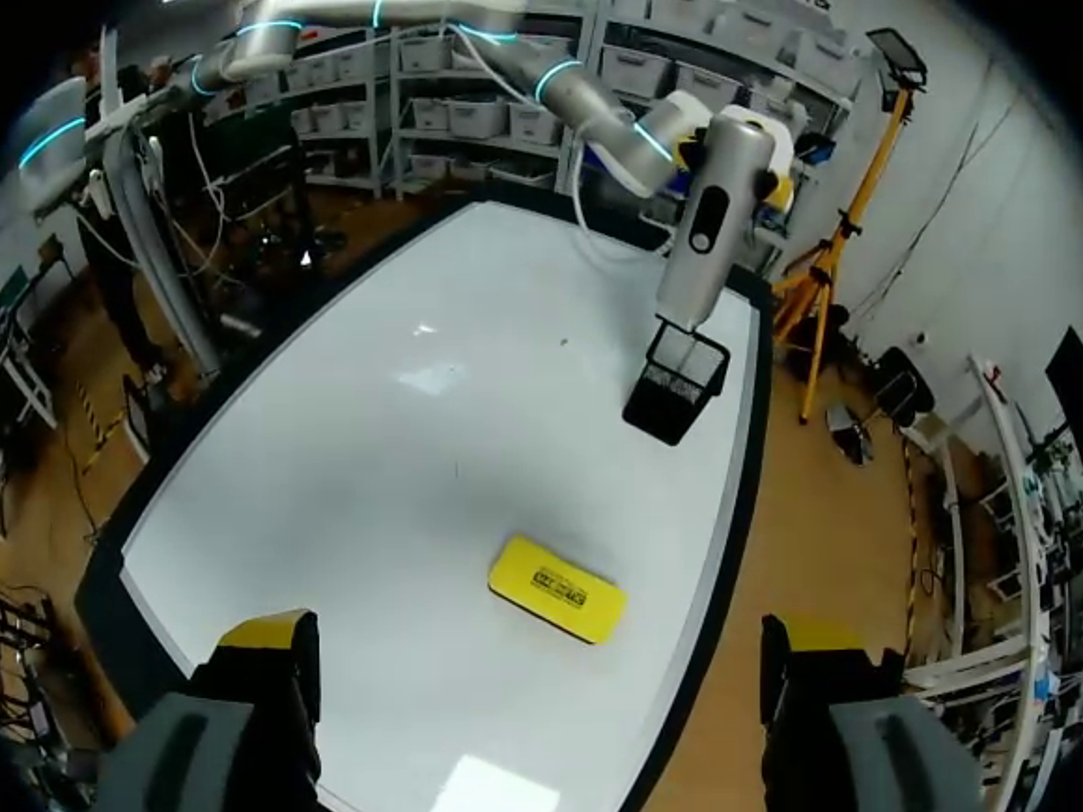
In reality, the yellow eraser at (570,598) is five centimetres wide.
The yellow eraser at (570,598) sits thirty centimetres from the camera.
